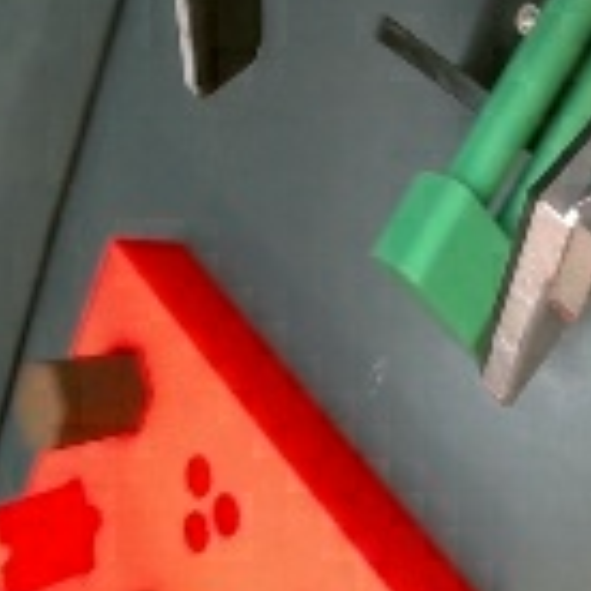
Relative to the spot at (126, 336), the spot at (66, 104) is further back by 8 cm.
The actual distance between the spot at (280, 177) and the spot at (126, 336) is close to 10 cm.
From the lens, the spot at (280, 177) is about 35 cm away.
